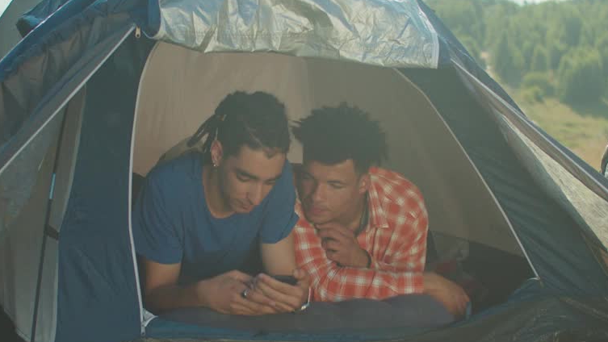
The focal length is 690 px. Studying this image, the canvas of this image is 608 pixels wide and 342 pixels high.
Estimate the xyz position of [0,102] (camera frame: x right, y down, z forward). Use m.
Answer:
(-0.88, -0.20, 1.98)

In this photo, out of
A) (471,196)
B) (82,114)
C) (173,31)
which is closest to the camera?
(173,31)

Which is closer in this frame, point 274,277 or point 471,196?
point 274,277

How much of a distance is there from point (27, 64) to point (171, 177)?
696mm

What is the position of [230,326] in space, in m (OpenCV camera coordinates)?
(-0.26, 0.55, 2.42)

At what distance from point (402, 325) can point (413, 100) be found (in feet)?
4.03

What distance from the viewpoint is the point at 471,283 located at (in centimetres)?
294

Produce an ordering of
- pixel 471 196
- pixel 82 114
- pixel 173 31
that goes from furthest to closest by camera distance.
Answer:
pixel 471 196, pixel 82 114, pixel 173 31

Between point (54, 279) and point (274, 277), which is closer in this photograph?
point (54, 279)

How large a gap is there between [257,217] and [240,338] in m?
0.55

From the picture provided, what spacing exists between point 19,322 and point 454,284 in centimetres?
163

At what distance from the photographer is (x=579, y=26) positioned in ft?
228

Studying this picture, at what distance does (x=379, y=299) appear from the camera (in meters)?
2.64

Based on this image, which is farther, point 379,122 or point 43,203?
point 379,122

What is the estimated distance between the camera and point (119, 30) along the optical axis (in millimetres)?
1986

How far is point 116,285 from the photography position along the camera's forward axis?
2.30 metres

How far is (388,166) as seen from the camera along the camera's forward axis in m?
3.54

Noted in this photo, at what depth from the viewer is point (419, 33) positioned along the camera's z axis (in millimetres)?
2162

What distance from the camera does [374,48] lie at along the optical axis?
2.15 metres

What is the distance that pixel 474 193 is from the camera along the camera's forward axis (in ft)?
10.6

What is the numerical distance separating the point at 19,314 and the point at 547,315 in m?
1.92

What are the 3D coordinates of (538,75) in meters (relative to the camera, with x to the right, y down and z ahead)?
(21.19, -8.65, 63.64)

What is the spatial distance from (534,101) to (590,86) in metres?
4.49
